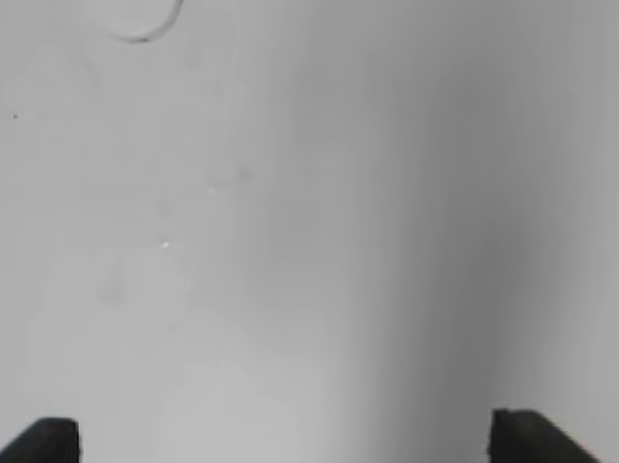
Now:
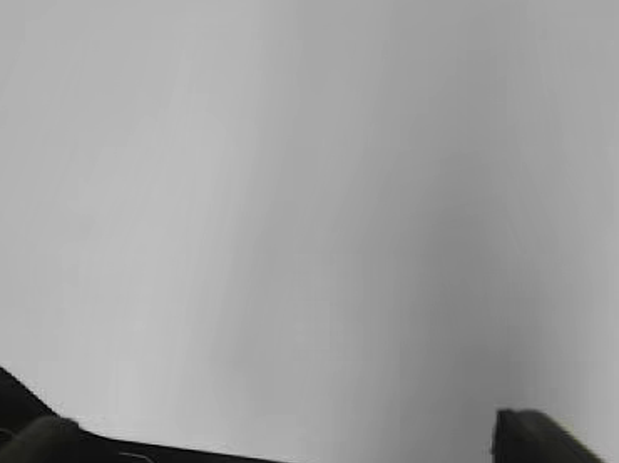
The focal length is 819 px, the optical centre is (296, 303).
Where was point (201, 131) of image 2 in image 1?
[183, 413]
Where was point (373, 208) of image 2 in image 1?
out of view
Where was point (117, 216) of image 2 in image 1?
out of view
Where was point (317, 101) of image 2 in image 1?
[278, 390]
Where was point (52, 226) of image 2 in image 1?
out of view
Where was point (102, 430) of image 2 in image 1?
out of view
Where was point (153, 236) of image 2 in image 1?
out of view
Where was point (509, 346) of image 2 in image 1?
out of view
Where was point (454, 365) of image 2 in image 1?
out of view
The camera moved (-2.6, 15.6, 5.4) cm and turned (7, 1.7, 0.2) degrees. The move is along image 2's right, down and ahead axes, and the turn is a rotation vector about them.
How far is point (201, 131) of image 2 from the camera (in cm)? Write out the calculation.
In image 1: (183, 413)
Lens distortion: small
Without the rotation = (183, 413) rotated by (-7, -1.7, -0.2) degrees = (156, 518)
Shift in y = 518 − 131 = 387 px
Pixels from centre = 518 − 303 = 215 px
Depth = (focal length × move down − pixels from centre × move ahead) ÷ shift = (819 × 15.6 − 215 × 5.4) ÷ 387 = (12776.4 − 1161) ÷ 387 = 11615.4 ÷ 387 = 30.0 cm
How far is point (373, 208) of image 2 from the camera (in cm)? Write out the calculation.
In image 1: out of view, so can't triangulate
Depth by eye ≈ 29.8 cm
